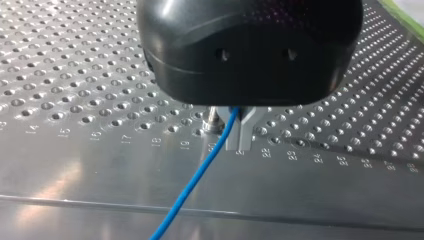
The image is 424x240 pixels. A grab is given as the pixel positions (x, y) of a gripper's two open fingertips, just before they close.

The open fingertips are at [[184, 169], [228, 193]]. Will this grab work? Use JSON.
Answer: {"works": true}

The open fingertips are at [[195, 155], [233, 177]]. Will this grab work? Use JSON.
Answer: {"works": true}

